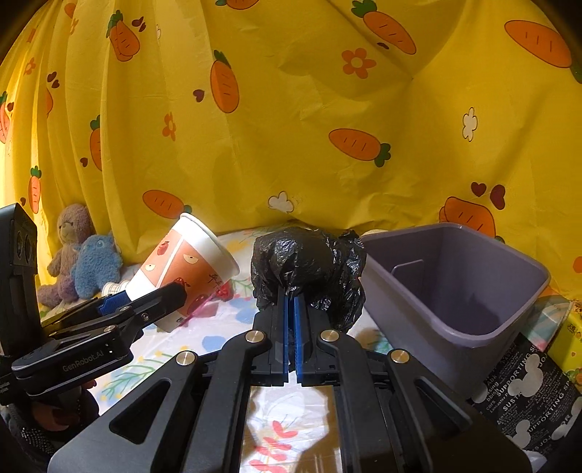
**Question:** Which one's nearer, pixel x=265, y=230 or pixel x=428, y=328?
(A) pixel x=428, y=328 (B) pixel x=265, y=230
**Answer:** (A)

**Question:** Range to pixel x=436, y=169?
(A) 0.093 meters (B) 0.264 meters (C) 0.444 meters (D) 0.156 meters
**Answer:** (C)

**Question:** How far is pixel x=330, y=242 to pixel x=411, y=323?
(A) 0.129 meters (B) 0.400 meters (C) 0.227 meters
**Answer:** (A)

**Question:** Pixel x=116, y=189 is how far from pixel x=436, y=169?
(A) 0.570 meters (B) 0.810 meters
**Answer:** (B)

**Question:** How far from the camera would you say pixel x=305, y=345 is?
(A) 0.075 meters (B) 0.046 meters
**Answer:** (A)

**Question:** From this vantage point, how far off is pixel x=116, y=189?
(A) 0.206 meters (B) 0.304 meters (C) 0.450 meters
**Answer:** (C)

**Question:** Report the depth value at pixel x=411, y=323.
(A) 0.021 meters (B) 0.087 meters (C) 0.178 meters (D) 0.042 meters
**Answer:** (C)

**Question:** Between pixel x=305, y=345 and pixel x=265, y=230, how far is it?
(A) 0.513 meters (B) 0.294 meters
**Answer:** (A)

